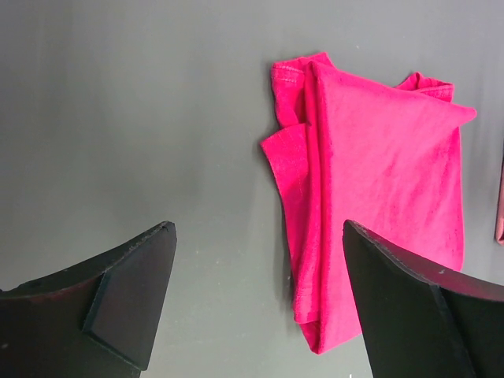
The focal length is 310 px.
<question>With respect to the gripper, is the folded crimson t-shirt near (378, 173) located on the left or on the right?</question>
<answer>right</answer>
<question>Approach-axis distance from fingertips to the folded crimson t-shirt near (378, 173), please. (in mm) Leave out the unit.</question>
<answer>99</answer>
